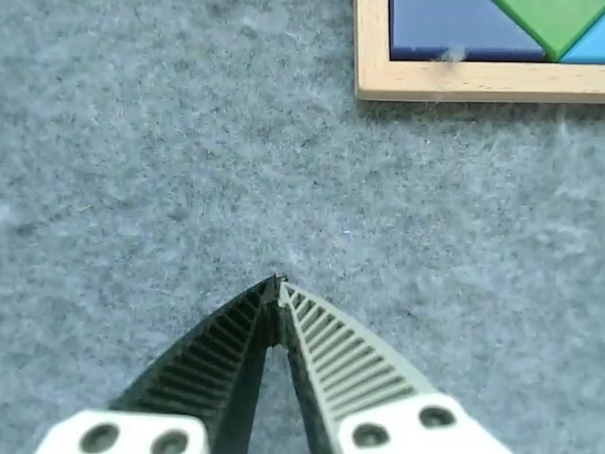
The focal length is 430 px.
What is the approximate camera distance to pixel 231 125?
5.42 inches

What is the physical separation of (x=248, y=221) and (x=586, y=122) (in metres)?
0.114

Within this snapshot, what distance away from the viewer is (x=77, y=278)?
0.440 feet

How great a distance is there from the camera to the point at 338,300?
0.437ft

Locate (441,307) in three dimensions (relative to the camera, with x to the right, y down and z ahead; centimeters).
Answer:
(4.3, 2.5, 13.3)

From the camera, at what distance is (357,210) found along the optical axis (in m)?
0.136

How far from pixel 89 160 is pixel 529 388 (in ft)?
0.510

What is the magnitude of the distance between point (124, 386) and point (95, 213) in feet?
0.179

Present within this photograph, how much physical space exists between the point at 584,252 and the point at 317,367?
0.099m

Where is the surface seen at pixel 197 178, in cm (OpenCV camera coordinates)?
(-3.4, -1.6, 13.6)

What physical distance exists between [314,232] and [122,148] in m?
0.067

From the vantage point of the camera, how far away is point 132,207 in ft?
0.444

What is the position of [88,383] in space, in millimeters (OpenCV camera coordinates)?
(-66, 48, 132)

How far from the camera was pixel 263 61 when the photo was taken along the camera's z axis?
0.457 ft

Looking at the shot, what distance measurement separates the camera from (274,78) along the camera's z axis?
0.456ft

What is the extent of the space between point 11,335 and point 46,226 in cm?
3.5

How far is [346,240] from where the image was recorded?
0.135m

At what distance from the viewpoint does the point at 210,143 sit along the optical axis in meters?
0.137
